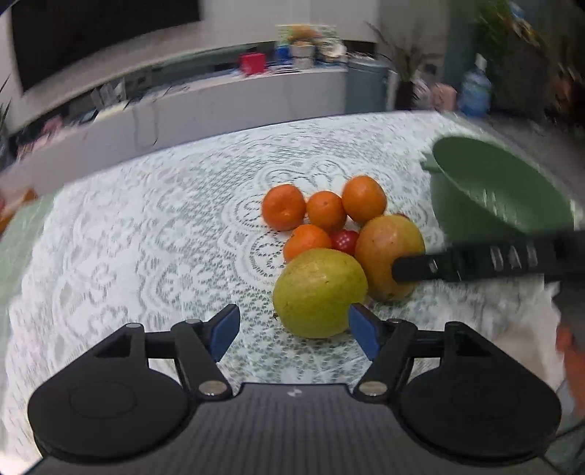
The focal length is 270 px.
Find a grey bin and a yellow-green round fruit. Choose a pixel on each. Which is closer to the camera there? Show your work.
Grey bin: at (366, 88), depth: about 129.0 cm
Yellow-green round fruit: at (313, 294), depth: about 17.0 cm
Comparison: 17.0 < 129.0
Closer: yellow-green round fruit
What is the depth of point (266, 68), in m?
1.407
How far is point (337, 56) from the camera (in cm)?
142.2
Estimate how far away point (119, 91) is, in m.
1.154
